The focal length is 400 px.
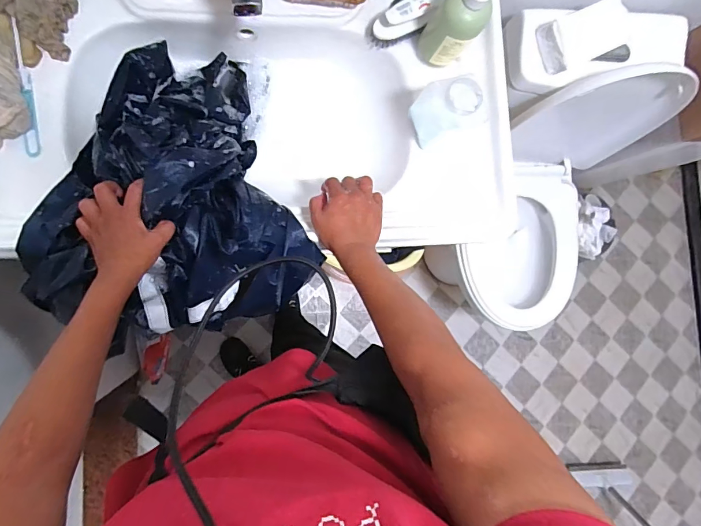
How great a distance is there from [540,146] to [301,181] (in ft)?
2.342

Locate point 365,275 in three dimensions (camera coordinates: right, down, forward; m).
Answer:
(0.016, 0.014, 0.496)

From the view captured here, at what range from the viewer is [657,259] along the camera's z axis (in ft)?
5.591

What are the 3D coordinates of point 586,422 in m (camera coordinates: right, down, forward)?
(0.900, 0.609, 1.674)

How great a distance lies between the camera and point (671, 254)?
171.1cm

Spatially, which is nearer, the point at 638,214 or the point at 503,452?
the point at 503,452

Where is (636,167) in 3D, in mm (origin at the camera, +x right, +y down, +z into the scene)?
(1079, -371, 1617)

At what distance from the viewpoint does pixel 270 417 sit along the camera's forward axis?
358 mm

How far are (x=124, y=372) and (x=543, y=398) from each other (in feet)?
4.797

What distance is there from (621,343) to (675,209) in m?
0.569

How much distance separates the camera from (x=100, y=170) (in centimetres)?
52.8

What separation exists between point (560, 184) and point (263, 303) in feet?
3.104

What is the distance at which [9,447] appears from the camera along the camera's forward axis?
0.965ft

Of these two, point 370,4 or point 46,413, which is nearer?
point 46,413

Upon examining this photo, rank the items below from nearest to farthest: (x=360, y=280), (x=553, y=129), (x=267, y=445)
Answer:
(x=267, y=445)
(x=360, y=280)
(x=553, y=129)

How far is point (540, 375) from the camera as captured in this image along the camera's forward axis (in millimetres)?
1601

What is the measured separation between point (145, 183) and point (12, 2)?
35.2 centimetres

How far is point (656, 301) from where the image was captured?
1.701 metres

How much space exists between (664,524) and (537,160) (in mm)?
1545

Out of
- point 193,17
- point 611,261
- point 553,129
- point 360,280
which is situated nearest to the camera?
point 360,280

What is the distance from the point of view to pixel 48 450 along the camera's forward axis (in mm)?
314

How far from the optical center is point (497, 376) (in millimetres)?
1561
